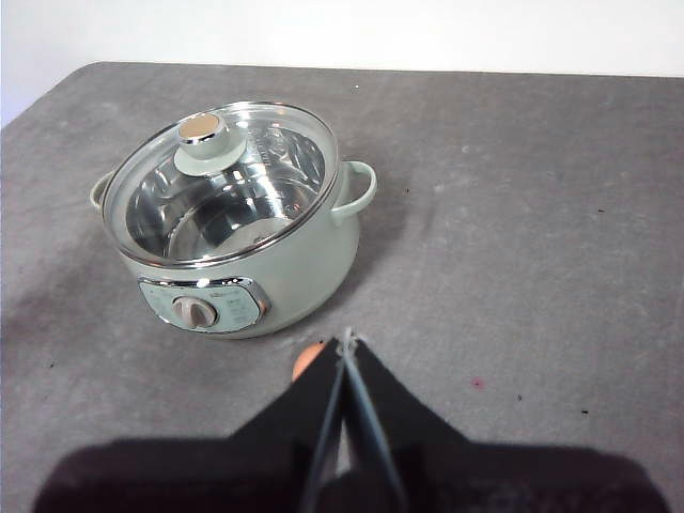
Input: Can you measure pixel <389, 185> to the pot located at <241, 258>? Use centimetres. Return JSON.
Output: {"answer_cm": 27.8}
Input: please estimate depth for pixel <214, 117>
Use centimetres. Return JSON.
Output: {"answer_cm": 45.2}
Input: Q: distance between pixel <562, 321> and pixel <214, 117>? Use centimetres. Return JSON.
Output: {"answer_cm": 38.0}
